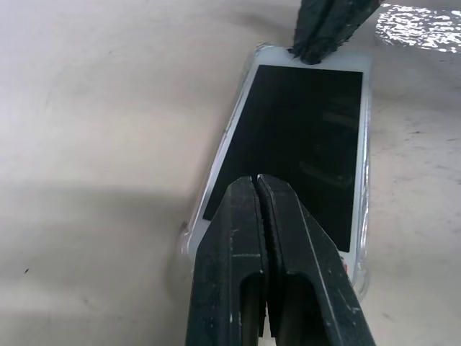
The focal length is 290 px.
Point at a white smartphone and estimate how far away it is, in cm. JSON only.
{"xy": [297, 129], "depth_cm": 13.0}
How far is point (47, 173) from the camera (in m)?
0.123
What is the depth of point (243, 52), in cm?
16.2
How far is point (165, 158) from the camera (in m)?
0.126
